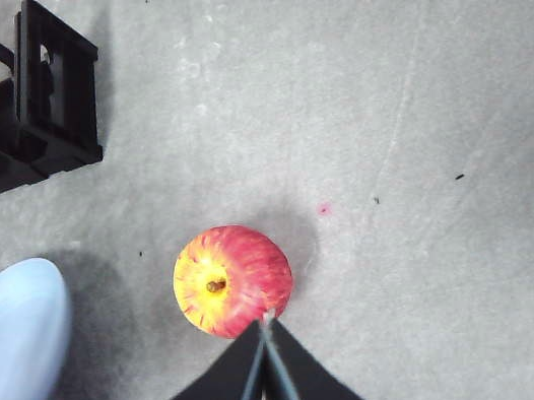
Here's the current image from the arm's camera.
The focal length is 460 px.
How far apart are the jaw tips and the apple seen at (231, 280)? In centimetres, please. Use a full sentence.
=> The apple seen at (231, 280) sits 14.3 cm from the gripper's fingertips.
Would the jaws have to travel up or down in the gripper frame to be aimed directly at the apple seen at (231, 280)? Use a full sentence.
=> For pointing at the apple seen at (231, 280), the required vertical shift in the end effector's frame is down.
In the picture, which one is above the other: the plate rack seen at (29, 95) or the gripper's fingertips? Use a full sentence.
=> The plate rack seen at (29, 95) appears above the gripper's fingertips in the picture.
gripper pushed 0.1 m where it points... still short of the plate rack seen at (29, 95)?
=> yes
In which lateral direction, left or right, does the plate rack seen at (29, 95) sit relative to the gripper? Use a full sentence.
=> The side of the gripper that the plate rack seen at (29, 95) is on is the left.
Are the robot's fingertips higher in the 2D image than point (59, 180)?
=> No.
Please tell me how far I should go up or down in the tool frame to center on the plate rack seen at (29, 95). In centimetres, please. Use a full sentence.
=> The up/down offset of the plate rack seen at (29, 95) from the tool axis, in the gripper's frame, is 4.9 cm up.
